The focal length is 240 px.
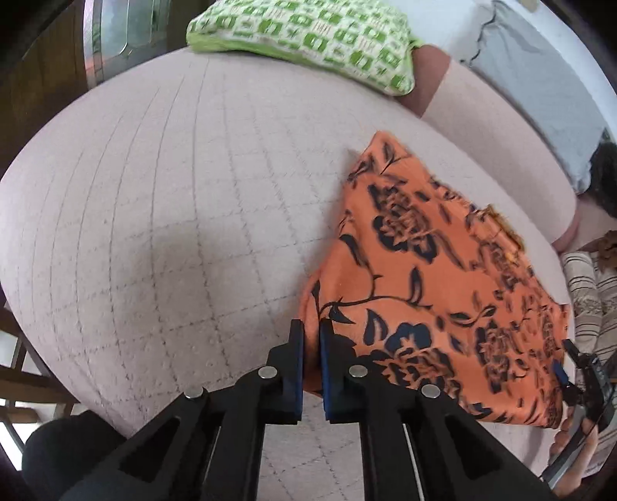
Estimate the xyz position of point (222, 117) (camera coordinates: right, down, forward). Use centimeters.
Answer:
(-10.0, -17.2, 22.6)

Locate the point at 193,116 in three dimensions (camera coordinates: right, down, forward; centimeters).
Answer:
(-13.5, -17.3, 21.6)

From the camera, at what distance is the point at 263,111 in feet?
0.822

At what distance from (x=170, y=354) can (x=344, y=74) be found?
545mm

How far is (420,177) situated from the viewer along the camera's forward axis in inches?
8.75

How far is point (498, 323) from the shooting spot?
17.4cm

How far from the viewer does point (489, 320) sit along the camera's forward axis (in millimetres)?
172

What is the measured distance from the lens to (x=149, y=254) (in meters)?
0.140

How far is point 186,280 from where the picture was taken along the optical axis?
142mm

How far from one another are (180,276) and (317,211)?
0.396ft

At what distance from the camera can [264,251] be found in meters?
0.167

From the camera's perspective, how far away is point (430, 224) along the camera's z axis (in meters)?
0.200

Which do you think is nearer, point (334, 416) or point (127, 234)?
point (334, 416)

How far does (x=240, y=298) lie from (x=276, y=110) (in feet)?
0.812

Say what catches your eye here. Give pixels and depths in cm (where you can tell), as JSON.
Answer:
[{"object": "green-and-white patterned cushion", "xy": [308, 39]}, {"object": "grey cloth", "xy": [540, 77]}, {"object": "quilted pale sofa seat", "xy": [173, 216], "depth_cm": 15.8}]

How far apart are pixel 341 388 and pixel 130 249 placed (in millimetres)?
163

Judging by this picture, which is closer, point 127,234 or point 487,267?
point 127,234

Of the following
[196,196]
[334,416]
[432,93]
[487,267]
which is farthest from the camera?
[432,93]
